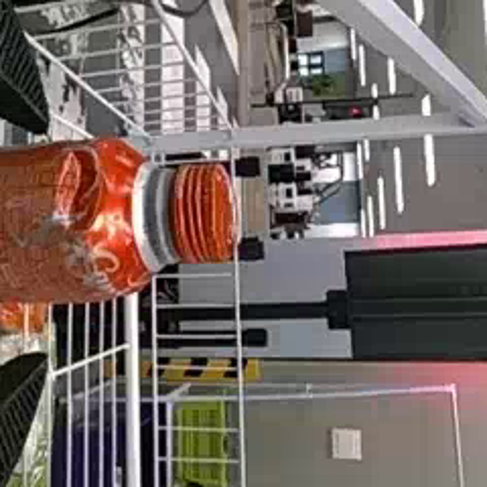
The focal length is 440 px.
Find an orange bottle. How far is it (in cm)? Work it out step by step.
Position in the image: (27, 222)
Endpoints: (51, 143), (61, 301)
Size in pixels = sqrt((61 - 51)^2 + (301 - 143)^2) = 158 px
True size ≈ 5.8 cm
Depth = focal length * true size / size in pixels = 440 * 5.8 / 158 = 16.2 cm
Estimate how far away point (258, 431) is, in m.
2.007
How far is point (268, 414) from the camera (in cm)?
200.1
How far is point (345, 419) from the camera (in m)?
1.916
